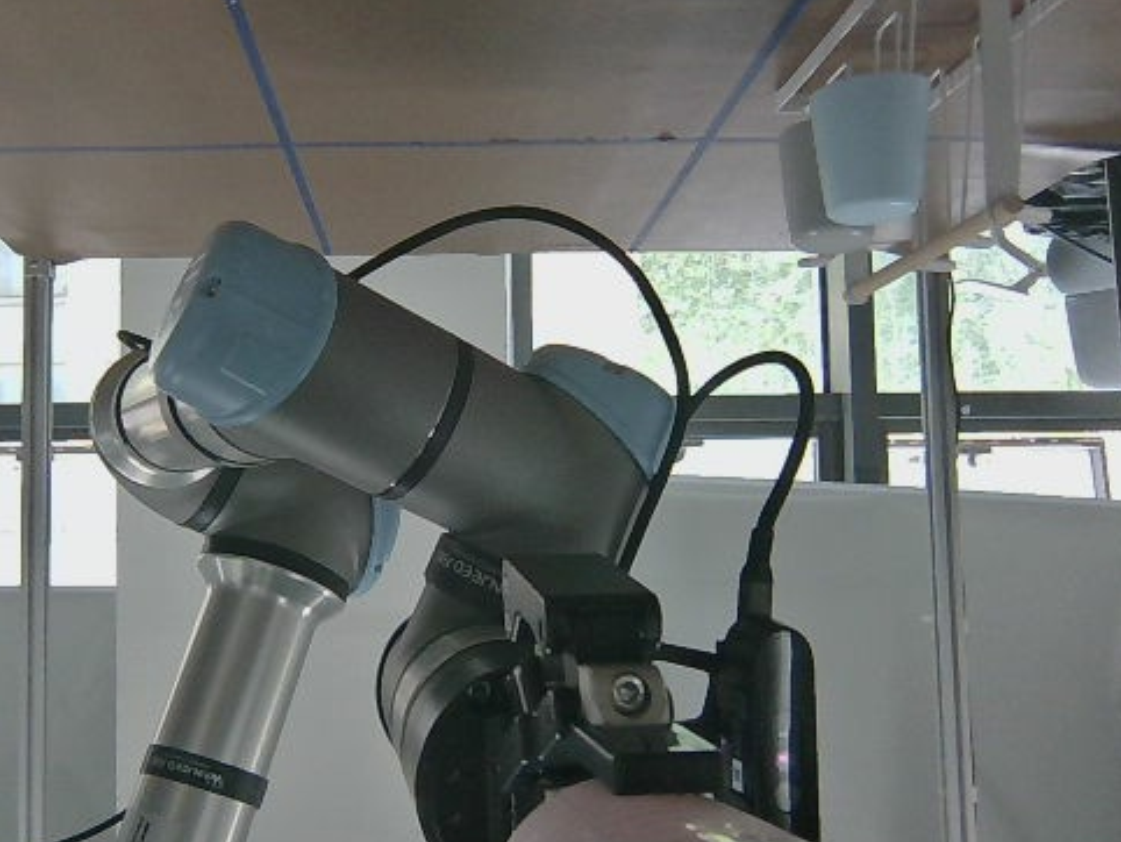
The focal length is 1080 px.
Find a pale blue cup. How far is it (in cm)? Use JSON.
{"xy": [868, 119], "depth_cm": 70.2}
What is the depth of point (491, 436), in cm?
44.5
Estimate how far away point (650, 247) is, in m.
1.39
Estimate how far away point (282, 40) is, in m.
0.81
